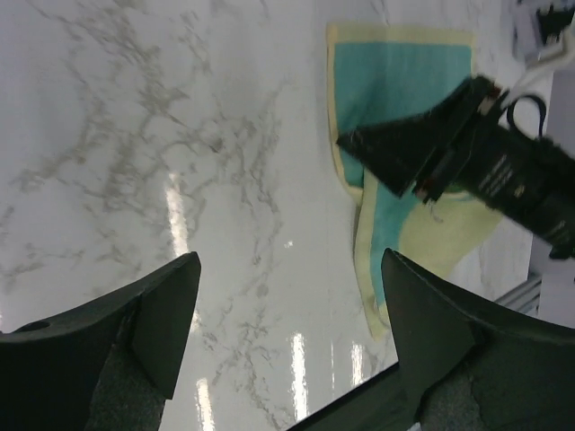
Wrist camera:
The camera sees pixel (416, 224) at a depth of 43.1 cm.
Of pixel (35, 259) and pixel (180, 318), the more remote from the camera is pixel (35, 259).
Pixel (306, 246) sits 34.2 cm from the camera.
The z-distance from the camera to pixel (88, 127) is 22.0 cm.
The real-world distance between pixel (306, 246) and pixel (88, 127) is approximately 20.6 cm.
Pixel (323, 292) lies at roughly 36.6 cm from the camera.
